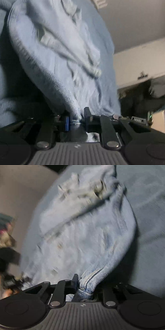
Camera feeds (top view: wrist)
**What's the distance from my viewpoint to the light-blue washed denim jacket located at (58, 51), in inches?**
I'd estimate 12 in.

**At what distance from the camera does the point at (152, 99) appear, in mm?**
The point at (152, 99) sits about 2011 mm away.

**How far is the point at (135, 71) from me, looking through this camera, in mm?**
Roughly 2745 mm from the viewpoint.

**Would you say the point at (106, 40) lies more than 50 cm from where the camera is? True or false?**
True.

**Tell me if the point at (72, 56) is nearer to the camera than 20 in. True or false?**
True.

